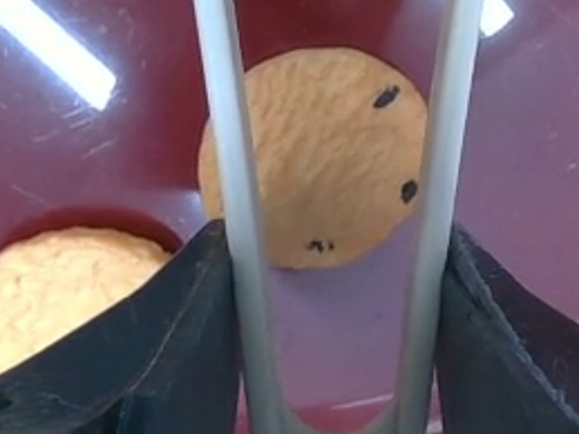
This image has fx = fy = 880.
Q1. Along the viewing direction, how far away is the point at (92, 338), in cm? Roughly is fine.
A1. ~10 cm.

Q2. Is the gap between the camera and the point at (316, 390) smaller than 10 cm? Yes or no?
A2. No.

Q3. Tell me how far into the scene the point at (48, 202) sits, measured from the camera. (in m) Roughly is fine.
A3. ~0.16 m.

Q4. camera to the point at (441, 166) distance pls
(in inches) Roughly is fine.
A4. ~5 in.

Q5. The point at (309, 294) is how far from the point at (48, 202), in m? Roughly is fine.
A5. ~0.05 m.

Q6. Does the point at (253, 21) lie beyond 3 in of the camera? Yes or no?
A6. Yes.

